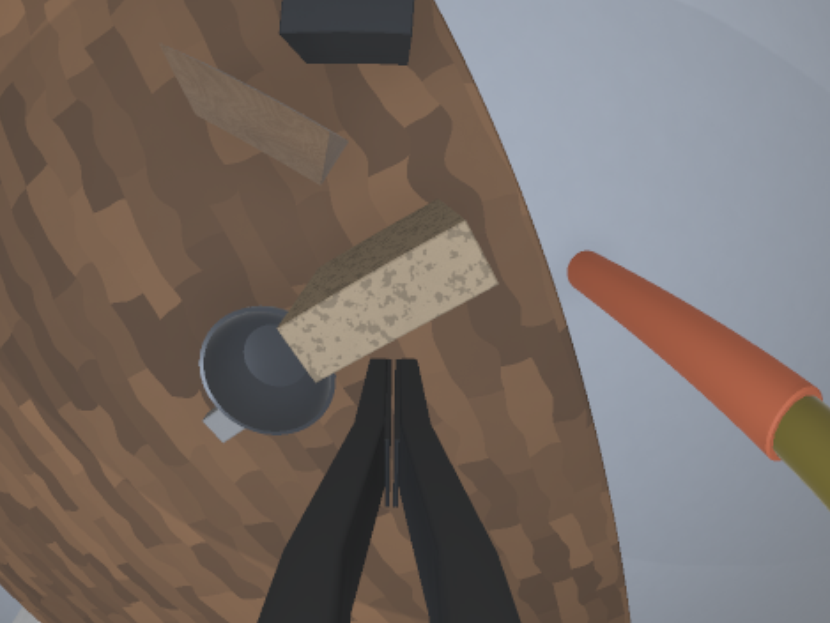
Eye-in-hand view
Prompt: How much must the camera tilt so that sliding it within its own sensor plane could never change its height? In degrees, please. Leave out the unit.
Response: 19

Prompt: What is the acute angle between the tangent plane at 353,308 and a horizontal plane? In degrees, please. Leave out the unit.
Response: 0

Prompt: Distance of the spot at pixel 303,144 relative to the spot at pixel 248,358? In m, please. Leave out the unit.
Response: 0.160

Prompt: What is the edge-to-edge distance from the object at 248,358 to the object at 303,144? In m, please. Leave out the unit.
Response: 0.081

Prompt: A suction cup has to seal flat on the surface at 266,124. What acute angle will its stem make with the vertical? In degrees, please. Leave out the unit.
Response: 69

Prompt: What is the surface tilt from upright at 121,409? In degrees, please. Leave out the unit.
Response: 90

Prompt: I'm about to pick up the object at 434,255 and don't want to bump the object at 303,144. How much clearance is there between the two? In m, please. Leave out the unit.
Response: 0.044

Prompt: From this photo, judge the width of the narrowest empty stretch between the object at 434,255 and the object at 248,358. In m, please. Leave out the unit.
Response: 0.015

